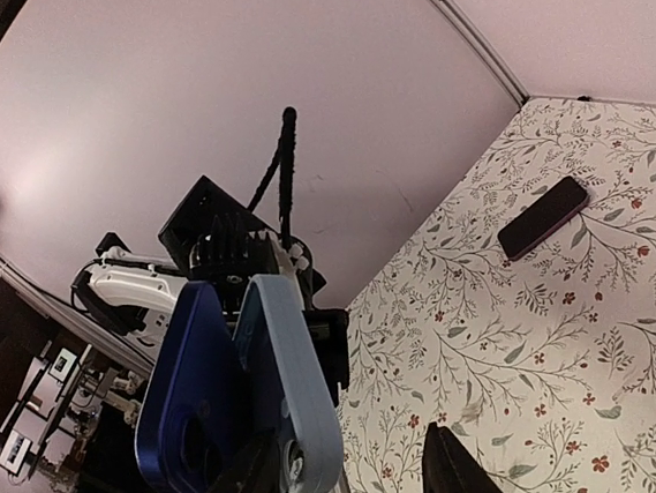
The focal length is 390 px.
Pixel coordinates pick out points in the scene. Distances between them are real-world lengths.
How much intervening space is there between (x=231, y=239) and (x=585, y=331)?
378mm

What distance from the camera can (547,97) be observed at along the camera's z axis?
0.658 meters

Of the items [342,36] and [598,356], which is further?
[342,36]

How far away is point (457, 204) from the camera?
705 millimetres

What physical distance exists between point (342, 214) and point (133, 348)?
55.5 cm

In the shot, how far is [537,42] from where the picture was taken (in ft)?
1.853

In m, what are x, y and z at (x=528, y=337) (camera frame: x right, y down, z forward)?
(0.234, 0.107, 0.410)

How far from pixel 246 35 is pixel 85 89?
32.3 centimetres

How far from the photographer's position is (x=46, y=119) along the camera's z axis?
1.986 feet

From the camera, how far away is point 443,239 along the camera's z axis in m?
0.673

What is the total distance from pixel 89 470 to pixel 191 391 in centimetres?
379.8

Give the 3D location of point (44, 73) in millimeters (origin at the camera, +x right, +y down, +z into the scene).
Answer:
(-553, -332, 574)

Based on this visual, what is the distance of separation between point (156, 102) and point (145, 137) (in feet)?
0.228

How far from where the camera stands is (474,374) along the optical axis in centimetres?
44.2

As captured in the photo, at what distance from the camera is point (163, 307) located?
39.3 cm

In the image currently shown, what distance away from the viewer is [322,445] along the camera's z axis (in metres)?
0.078

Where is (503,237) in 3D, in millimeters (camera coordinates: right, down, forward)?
(257, -14, 538)

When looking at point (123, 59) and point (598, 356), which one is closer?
point (598, 356)

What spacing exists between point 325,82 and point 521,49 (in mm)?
389

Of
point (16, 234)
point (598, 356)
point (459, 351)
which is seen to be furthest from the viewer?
point (16, 234)

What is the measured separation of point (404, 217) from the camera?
2.682 ft

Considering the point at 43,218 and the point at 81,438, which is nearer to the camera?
the point at 43,218

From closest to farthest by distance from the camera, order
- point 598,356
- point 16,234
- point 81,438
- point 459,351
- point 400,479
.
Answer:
point 598,356 < point 400,479 < point 459,351 < point 16,234 < point 81,438
